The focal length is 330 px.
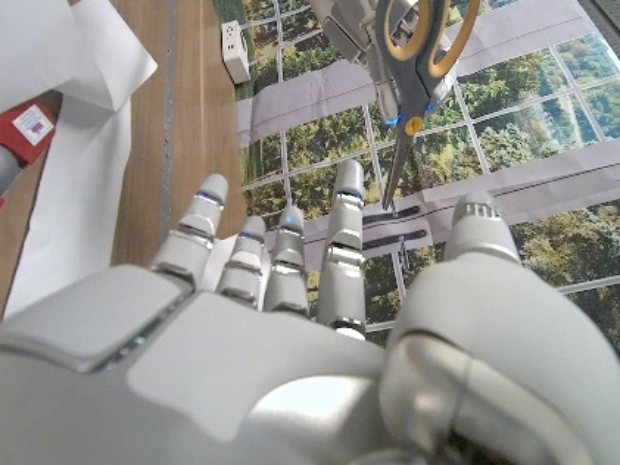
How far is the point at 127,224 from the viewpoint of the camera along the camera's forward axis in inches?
14.48

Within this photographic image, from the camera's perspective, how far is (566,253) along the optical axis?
19.81 inches

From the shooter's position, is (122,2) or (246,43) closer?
(122,2)

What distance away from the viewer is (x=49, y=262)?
0.892 feet

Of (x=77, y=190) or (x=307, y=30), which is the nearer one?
(x=77, y=190)

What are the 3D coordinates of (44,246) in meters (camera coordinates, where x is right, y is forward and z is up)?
(-0.199, 0.272, -0.010)

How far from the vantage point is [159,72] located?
515 mm

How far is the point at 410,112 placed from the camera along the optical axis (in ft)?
0.870

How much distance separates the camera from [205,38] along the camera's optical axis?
764mm

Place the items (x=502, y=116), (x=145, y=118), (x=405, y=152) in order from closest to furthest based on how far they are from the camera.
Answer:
(x=405, y=152) < (x=145, y=118) < (x=502, y=116)

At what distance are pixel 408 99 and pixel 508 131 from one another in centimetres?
46.4

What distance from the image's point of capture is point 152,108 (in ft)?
1.549

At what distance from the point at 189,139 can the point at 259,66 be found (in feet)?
1.460

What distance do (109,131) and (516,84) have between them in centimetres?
70.1

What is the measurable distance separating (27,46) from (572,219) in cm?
69.0

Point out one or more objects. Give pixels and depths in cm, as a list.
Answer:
- scissors (421, 33): 22.2 cm

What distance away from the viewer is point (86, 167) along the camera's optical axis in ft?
1.077

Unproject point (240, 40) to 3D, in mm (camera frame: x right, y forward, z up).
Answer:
(-180, 910, 478)
